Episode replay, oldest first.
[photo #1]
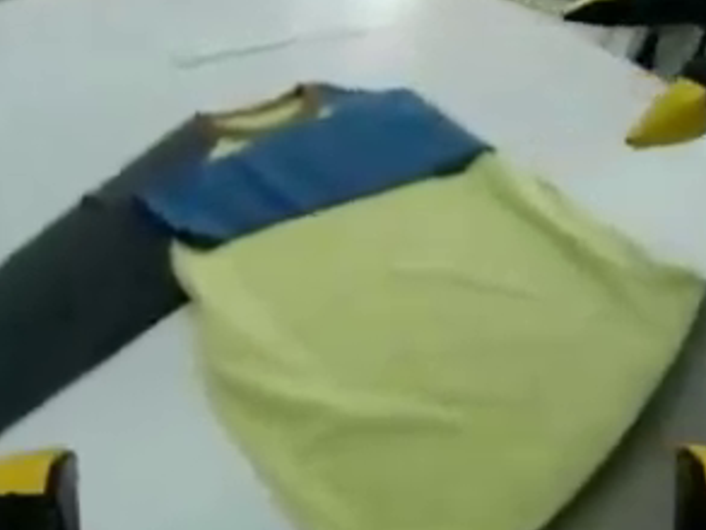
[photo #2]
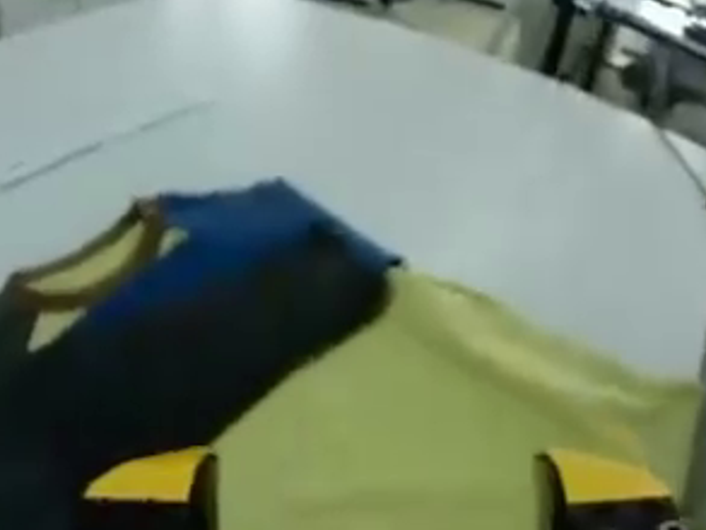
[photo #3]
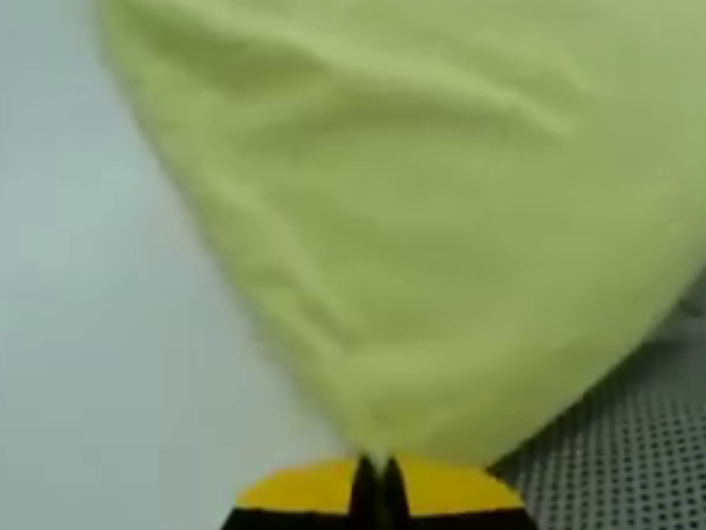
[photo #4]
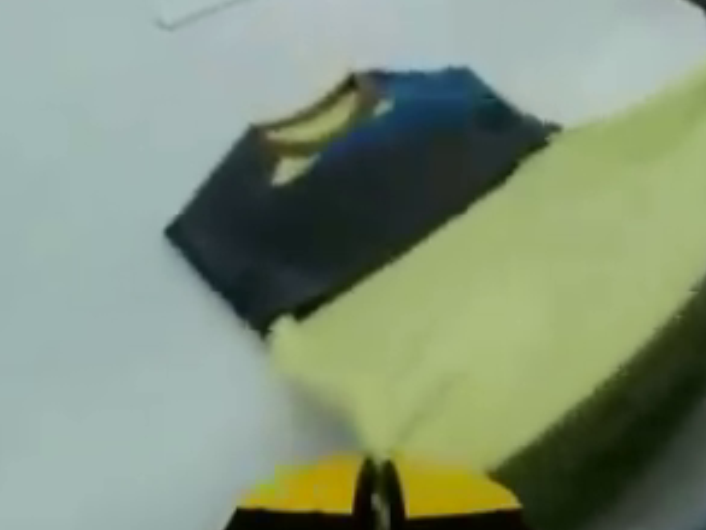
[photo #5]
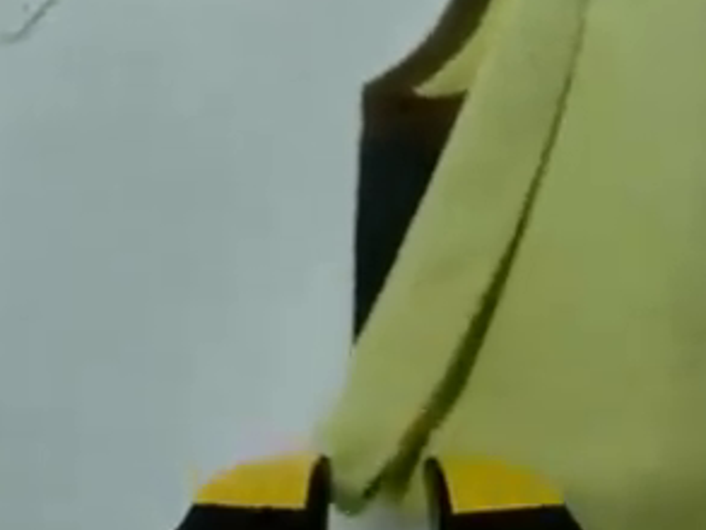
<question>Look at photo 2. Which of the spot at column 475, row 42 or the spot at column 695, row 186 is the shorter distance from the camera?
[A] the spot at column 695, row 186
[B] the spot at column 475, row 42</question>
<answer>A</answer>
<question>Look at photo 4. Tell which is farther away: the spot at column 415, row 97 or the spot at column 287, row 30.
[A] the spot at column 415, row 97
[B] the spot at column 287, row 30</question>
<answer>B</answer>
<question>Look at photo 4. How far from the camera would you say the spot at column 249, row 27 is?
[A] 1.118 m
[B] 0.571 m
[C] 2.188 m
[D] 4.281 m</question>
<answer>B</answer>
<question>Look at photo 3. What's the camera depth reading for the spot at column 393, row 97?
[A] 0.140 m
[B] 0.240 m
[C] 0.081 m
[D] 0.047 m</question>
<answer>A</answer>
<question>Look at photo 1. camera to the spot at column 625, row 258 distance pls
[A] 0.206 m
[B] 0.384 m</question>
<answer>B</answer>
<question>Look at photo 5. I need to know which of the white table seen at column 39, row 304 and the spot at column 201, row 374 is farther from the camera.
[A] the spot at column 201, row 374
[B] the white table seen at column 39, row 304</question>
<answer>B</answer>
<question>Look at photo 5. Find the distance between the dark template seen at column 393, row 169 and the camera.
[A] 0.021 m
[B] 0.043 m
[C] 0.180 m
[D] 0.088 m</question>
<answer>C</answer>
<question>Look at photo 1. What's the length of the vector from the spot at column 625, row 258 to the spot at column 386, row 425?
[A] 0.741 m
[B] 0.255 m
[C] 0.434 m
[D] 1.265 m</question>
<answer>B</answer>
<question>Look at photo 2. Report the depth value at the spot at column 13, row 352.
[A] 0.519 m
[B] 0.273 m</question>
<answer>B</answer>
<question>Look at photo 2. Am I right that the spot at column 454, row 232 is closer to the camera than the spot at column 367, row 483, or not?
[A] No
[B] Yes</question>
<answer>A</answer>
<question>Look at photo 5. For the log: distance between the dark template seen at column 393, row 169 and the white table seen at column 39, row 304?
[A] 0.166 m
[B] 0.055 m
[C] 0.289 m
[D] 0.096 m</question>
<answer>A</answer>
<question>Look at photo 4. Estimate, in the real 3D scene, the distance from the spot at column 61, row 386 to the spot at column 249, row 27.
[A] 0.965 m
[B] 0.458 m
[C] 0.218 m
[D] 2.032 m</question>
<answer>B</answer>
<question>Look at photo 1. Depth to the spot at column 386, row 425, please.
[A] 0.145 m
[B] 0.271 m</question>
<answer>B</answer>
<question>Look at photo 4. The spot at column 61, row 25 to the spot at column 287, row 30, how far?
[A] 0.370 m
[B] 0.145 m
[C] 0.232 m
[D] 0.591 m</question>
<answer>A</answer>
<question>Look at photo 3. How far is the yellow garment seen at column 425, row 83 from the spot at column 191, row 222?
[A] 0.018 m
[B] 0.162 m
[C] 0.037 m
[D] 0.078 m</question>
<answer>D</answer>
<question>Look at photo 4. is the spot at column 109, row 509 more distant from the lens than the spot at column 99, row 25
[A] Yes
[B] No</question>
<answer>B</answer>
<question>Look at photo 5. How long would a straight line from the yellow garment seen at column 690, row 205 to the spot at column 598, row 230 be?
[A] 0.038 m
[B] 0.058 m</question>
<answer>A</answer>
